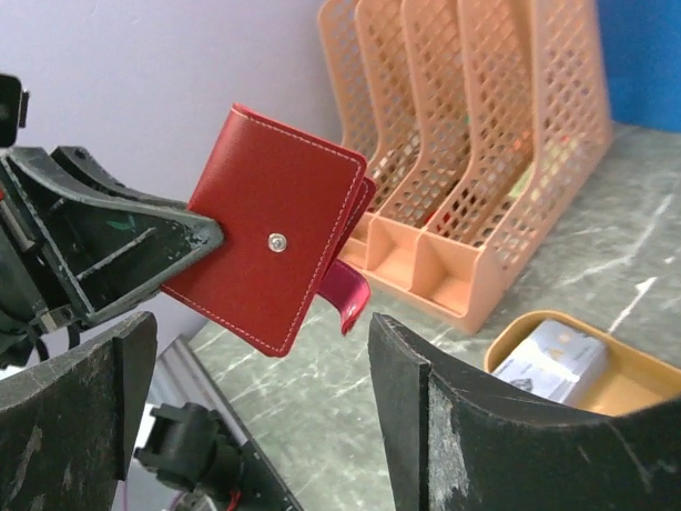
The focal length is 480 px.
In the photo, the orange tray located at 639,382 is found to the right of the gripper.
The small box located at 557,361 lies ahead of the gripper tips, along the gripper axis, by 14.4 cm.
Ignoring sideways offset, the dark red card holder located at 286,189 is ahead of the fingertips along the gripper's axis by 8.5 cm.
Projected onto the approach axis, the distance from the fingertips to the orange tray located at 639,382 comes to 11.8 cm.
